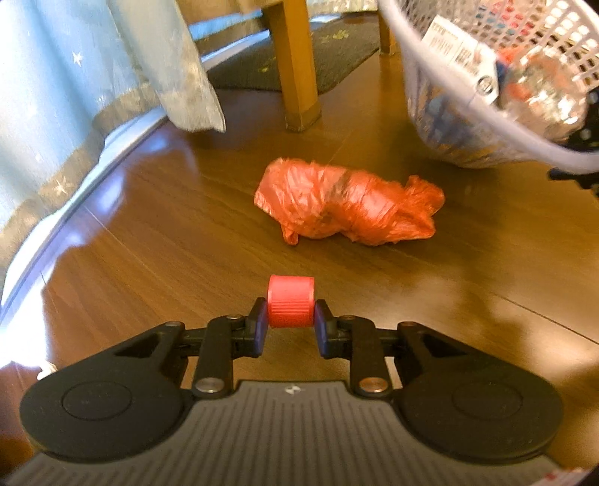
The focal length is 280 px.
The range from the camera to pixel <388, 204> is 21 cm.
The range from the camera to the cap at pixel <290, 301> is 14 cm.
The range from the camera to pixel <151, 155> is 42 cm.
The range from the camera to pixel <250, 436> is 4 cm.
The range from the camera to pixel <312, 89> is 35 cm.
